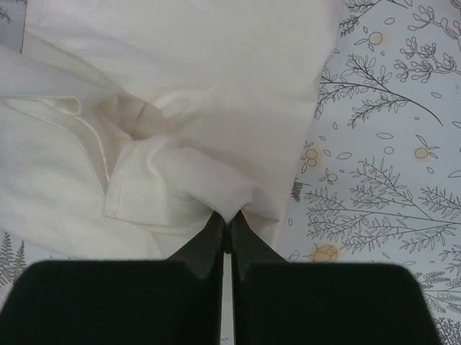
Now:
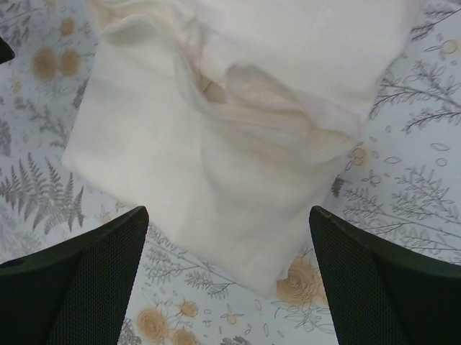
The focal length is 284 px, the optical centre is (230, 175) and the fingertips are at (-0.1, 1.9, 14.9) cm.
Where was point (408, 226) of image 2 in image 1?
[370, 217]
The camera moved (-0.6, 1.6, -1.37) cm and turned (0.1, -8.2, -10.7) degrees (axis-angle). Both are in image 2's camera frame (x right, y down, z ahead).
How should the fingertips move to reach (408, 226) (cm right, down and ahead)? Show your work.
Same point in image 1: (370, 217)
Lens distortion: small
Corrected for the turn = (370, 217) rotated by (-0.1, 8.2, 10.7) degrees = (413, 253)
Parallax in y = 253 - 226 = 27 px
Pixels from centre = 253 - 175 = 78 px
Depth = (focal length * move down - pixels from centre * move ahead) / parallax = (284 * 1.6 - 78 * (-1.37)) / 27 = (454.4 - (-106.86)) / 27 = 561.26 / 27 = 20.8 cm
Right of the camera ≈ 13.2 cm
Down from the camera ≈ 3.8 cm
From the fingertips = (right, down, depth) - fingertips = (13.2, 3.8, 20.8) - (-0.1, 1.9, 14.9) = (13.3, 1.9, 5.9) cm
Between the fingers? no
